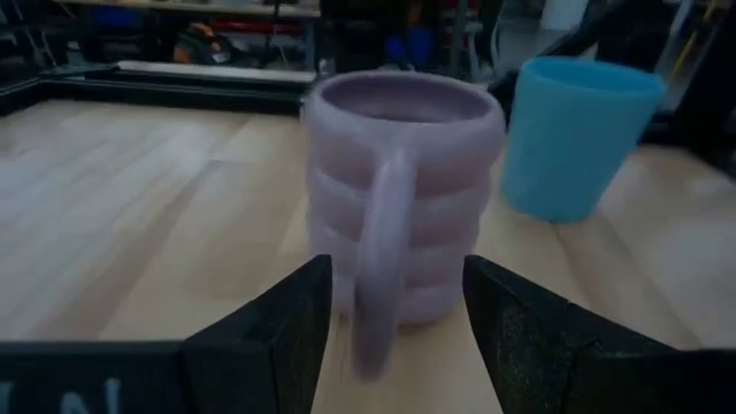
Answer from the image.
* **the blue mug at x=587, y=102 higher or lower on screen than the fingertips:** higher
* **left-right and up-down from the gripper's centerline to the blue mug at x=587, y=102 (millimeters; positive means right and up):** +118, +40
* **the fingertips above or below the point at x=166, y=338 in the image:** above
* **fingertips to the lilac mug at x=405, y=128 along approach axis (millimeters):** 38
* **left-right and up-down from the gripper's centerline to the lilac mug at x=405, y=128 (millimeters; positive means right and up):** +2, +37
